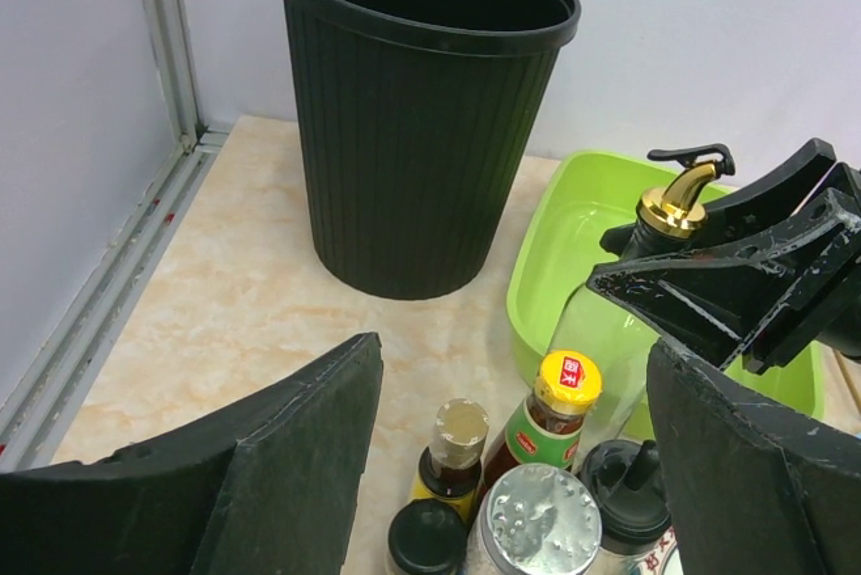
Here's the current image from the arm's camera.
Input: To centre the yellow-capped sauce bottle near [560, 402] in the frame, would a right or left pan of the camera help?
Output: Right
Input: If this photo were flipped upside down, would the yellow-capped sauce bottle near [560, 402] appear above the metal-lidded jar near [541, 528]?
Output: No
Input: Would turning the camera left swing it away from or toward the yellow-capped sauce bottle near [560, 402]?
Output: Away from
